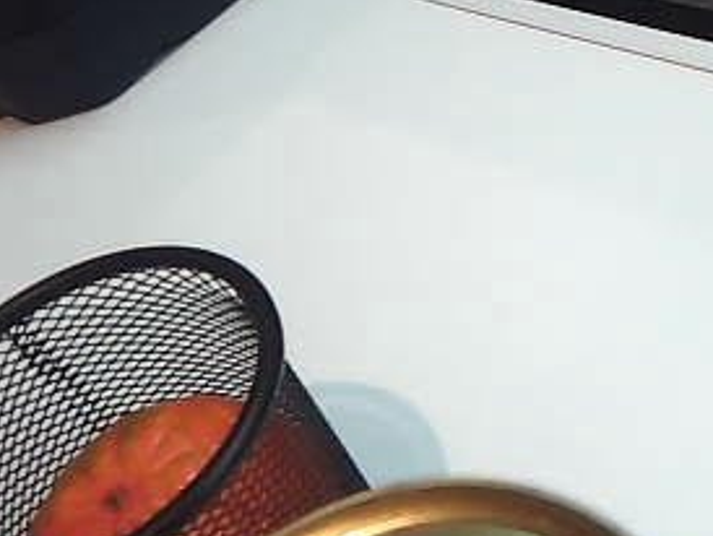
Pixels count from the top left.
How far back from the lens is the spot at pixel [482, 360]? 36.0 cm
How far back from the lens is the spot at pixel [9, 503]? 29.8 cm
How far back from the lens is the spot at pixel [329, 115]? 47.7 cm
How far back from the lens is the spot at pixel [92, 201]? 49.4 cm
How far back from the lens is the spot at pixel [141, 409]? 30.4 cm
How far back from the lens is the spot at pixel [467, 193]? 41.5 cm
